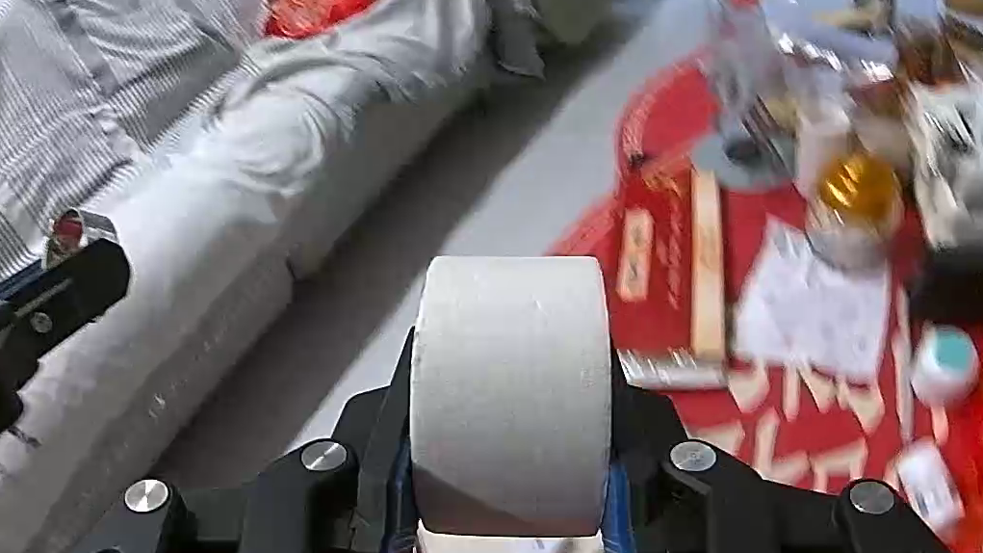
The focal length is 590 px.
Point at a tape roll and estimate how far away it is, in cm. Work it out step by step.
Location: (511, 338)
Edges: (410, 396), (609, 396)
Size in pixels = 609 - 410 = 199 px
True size ≈ 2.9 cm
Distance from the camera = focal length · true size / size in pixels = 590 · 2.9 / 199 = 8.6 cm
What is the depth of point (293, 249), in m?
1.126
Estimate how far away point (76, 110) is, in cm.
114.6
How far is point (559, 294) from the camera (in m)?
0.092
